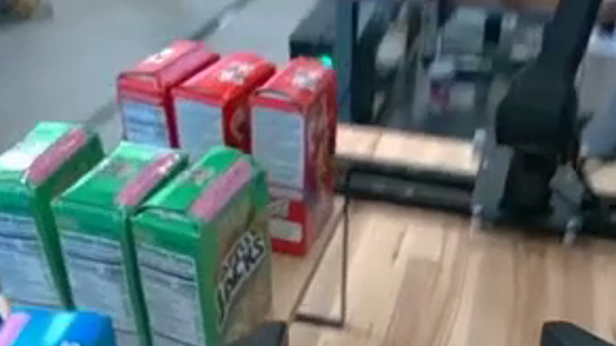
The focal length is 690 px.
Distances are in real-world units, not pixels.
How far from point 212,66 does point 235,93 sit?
0.05 metres

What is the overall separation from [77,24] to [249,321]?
390.1 centimetres

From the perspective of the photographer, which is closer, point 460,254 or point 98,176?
point 98,176

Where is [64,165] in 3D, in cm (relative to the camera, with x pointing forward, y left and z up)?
(39.4, 13.5, 0.3)

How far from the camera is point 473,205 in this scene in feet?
2.61

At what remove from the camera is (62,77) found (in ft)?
11.09

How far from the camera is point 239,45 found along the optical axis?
3728mm

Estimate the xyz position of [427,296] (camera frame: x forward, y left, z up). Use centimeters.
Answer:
(69.0, -12.3, -12.8)

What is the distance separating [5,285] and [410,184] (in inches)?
21.28

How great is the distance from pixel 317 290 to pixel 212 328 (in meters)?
0.34

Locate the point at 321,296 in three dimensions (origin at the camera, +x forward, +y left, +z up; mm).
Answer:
(692, -15, -127)

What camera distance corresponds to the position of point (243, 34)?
12.739ft

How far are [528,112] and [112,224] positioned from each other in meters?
0.51

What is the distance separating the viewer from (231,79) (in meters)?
0.48

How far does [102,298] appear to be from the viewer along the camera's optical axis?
37.8 centimetres

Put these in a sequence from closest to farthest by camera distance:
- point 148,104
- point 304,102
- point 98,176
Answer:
point 98,176
point 304,102
point 148,104

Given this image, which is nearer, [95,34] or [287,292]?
[287,292]

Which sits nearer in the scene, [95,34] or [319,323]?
[319,323]

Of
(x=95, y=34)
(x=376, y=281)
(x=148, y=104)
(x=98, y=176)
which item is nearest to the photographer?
(x=98, y=176)

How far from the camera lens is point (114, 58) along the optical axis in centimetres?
357.2

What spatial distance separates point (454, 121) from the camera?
8.395 feet

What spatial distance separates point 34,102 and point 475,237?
2752 millimetres

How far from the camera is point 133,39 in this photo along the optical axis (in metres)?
3.81
